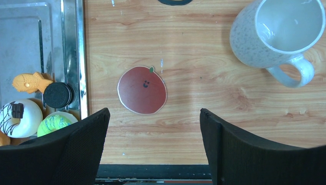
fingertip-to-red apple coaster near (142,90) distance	144 mm
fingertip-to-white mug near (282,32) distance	239 mm
